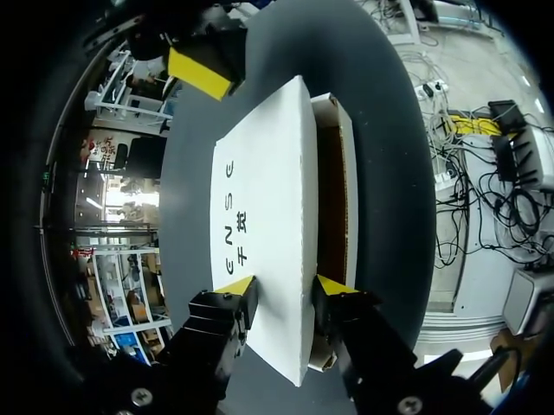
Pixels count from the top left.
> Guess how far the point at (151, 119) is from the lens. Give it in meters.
2.013 meters
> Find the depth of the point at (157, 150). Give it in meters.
1.478 meters
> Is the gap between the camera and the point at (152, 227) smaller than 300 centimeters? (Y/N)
Y
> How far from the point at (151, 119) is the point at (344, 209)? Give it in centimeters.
323.7 centimeters
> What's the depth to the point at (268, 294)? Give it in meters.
0.113 meters
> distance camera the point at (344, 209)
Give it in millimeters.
116 millimeters
